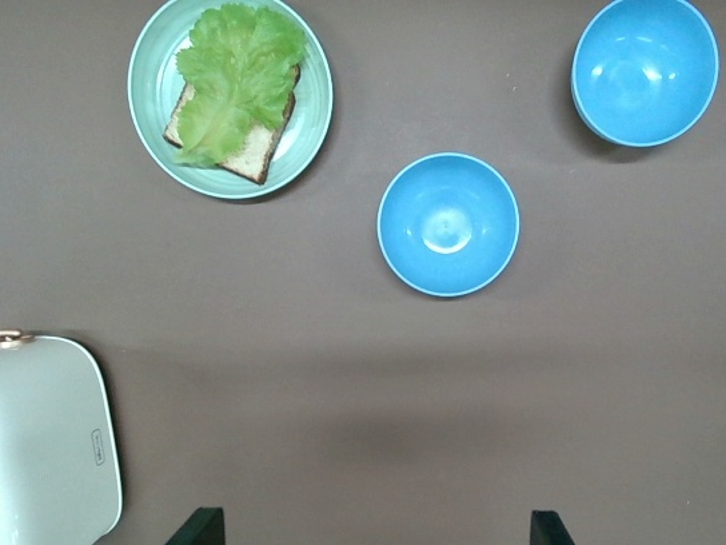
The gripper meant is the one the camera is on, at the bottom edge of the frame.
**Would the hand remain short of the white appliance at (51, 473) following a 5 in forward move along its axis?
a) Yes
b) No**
a)

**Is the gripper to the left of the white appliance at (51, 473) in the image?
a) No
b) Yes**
a)

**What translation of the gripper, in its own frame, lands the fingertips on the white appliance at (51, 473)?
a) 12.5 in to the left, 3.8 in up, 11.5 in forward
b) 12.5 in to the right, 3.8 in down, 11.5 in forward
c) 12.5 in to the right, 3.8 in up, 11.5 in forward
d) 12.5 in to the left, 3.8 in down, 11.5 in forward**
d)

